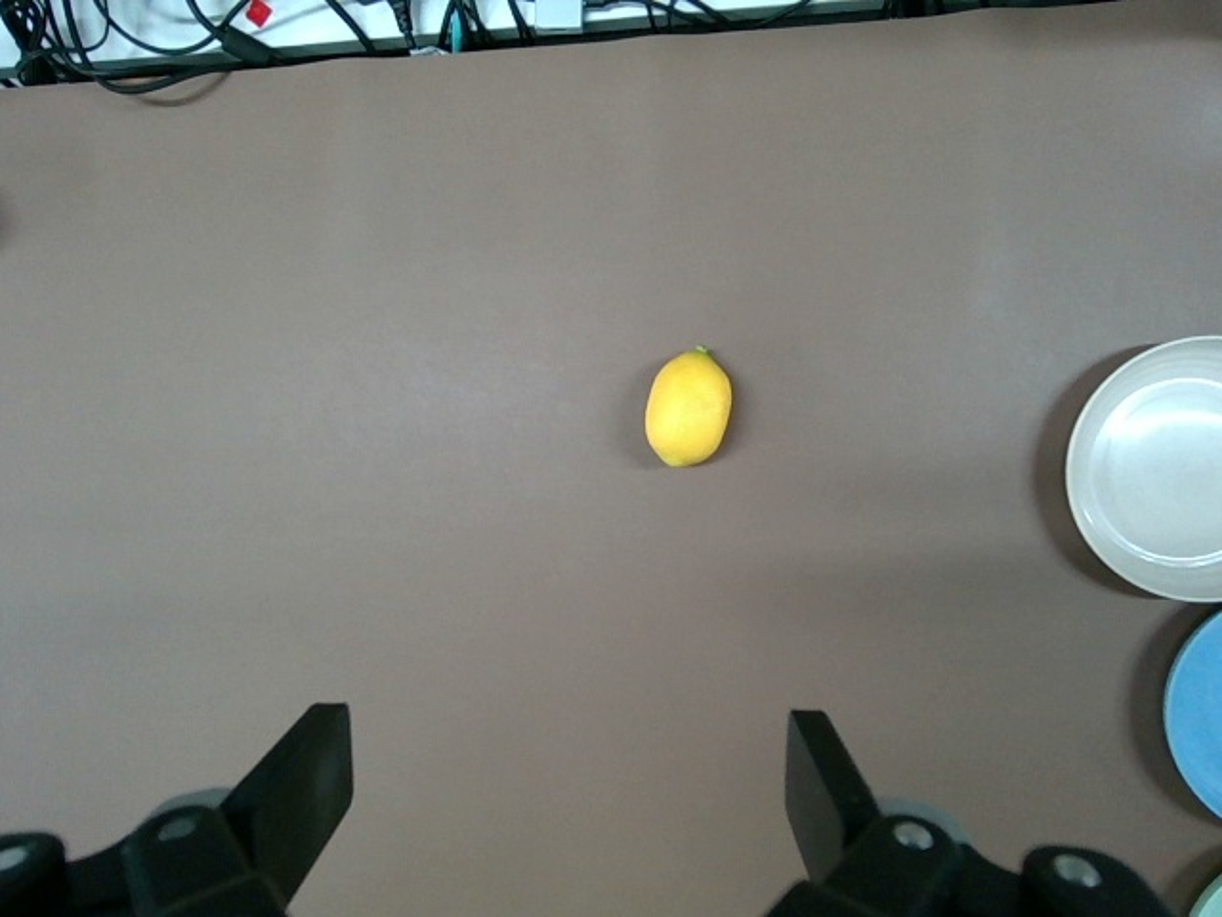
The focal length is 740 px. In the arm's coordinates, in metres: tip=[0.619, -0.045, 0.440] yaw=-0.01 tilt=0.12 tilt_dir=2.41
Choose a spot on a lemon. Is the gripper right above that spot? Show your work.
Lemon: at (690, 396)
Going straight down, the gripper lands at: (652, 536)
Offset right in the image ≈ 0.032 m
Offset up in the image ≈ 0.108 m
Image right, in the arm's axes = (cos(yaw), sin(yaw)) = (cos(-0.01), sin(-0.01)) = (1.000, -0.010)
Image up, in the arm's axes = (-sin(yaw), cos(yaw)) = (0.010, 1.000)
Move = offset right × image right + offset up × image up = 0.032 × (1.000, -0.010) + 0.108 × (0.010, 1.000) = (0.033, 0.108) m
Goal = tip + move = (0.619, -0.045) + (0.033, 0.108) = (0.652, 0.063) m
Length of the move = √(0.033² + 0.108²) = 0.113 m
Lined up (within 0.02 m)? 0.113 ≥ 0.02, so no
